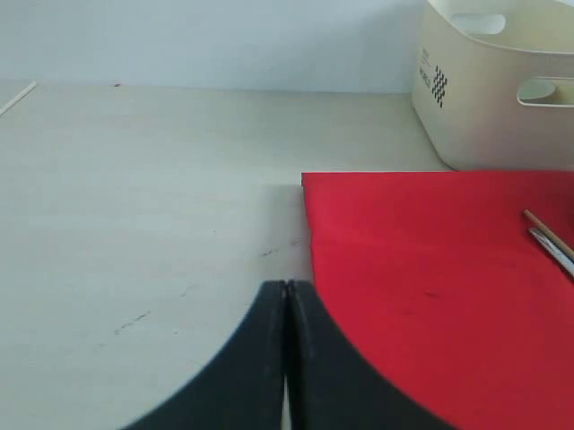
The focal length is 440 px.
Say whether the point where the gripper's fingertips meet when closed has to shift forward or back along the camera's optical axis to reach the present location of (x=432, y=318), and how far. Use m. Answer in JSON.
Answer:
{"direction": "forward", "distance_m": 0.197}

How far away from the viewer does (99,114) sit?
23.12 inches

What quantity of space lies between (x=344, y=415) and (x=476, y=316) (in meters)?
0.294

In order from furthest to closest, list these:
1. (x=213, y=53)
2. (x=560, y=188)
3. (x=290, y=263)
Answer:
(x=213, y=53), (x=560, y=188), (x=290, y=263)

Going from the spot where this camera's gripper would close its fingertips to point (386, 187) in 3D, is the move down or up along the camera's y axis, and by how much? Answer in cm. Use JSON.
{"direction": "up", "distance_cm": 3.9}

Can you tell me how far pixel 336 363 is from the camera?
78 mm

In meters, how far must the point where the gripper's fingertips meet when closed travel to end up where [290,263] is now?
0.251

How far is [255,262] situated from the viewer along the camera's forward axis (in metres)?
0.371

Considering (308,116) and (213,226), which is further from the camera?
(308,116)

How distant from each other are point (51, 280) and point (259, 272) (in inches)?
6.43

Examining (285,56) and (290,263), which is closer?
(290,263)

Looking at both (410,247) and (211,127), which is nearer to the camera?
(410,247)

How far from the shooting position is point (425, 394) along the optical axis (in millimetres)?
270

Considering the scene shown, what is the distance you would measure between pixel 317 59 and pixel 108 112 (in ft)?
0.989

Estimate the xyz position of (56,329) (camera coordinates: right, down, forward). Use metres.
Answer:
(-0.162, 0.095, 0.315)

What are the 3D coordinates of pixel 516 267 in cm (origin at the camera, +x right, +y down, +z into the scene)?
(18.7, 5.8, 36.0)

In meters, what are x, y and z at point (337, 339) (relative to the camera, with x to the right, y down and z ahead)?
(0.010, 0.028, 0.087)

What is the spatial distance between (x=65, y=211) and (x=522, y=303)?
398mm

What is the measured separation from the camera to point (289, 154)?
0.520 meters

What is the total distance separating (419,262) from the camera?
0.361 m

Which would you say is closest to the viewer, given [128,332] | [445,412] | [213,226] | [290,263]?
[445,412]

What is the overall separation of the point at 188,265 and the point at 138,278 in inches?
1.57

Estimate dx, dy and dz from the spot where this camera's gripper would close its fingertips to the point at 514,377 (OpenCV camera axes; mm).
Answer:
(143, 84, 162)

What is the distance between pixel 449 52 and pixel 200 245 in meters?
0.328

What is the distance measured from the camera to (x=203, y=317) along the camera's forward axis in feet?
1.064

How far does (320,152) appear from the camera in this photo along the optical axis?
0.523m

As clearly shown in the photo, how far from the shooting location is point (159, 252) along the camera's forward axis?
1.248 ft
